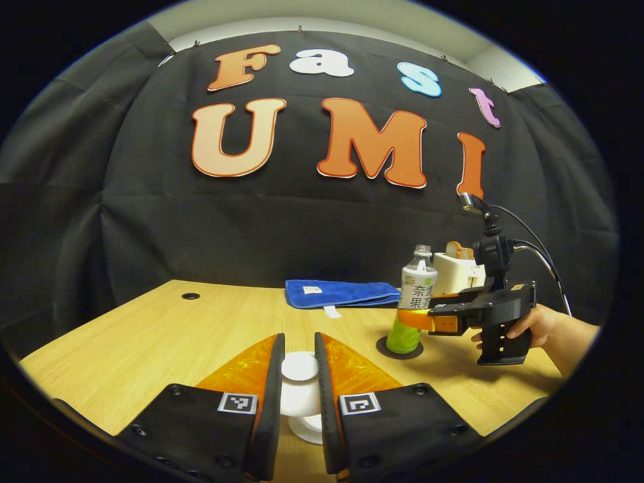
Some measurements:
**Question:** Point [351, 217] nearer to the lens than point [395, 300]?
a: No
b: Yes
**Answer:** a: No

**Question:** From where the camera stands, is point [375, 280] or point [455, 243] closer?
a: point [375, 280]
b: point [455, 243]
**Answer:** b: point [455, 243]

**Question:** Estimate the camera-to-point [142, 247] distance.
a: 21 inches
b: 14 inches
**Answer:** a: 21 inches

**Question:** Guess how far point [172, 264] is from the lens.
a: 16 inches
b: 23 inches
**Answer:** b: 23 inches

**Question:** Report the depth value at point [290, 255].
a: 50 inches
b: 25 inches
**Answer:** b: 25 inches

